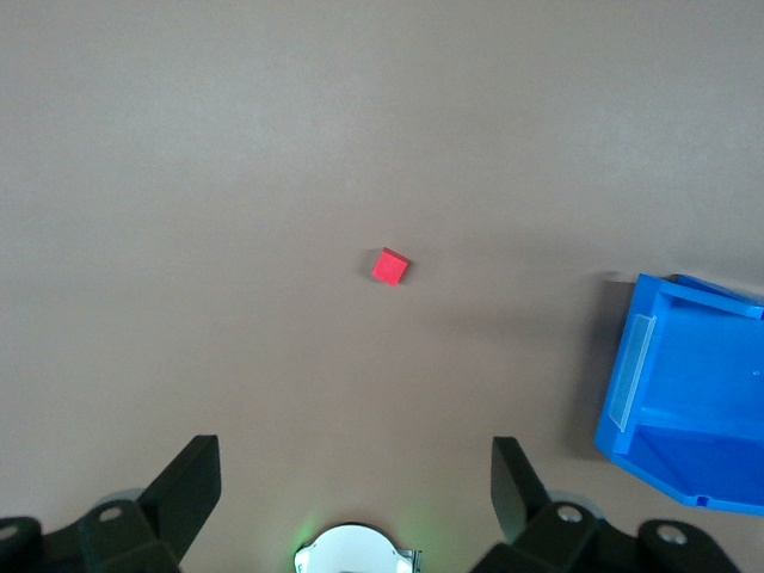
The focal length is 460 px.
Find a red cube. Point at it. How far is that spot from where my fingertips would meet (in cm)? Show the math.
Where the fingertips would meet: at (356, 466), depth: about 16.4 cm
Red cube: at (389, 266), depth: about 61.4 cm
Forward = object depth - fingertip depth = 61.4 - 16.4 = 45.0 cm
Right of the fingertips: about 1.6 cm
Down from the fingertips: about -9.5 cm
Total distance = sqrt(forward^2 + right^2 + down^2) = sqrt(45.0^2 + 1.6^2 + (-9.5)^2) = 46.0 cm
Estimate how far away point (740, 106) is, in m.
0.563
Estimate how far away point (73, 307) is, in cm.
67.2
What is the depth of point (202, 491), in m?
0.138
